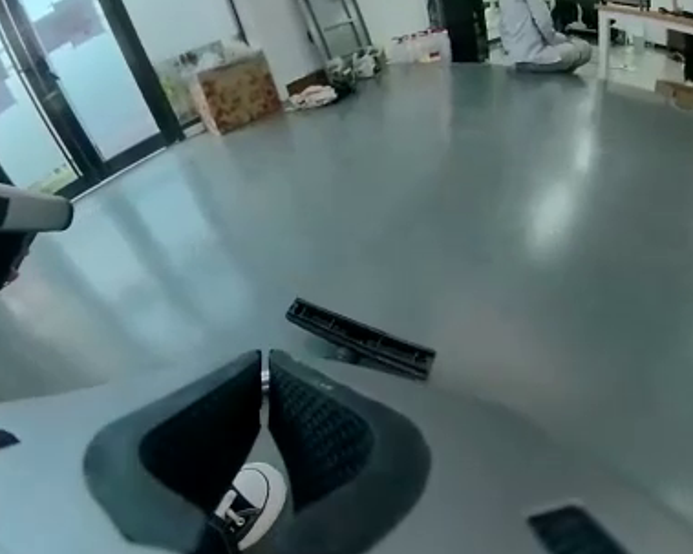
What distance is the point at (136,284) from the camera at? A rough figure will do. 72 cm
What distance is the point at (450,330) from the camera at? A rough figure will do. 52 cm
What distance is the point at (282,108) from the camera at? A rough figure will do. 185 cm
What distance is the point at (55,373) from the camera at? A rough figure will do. 50 cm
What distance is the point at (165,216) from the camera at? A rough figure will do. 99 cm
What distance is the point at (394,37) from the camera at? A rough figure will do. 236 cm
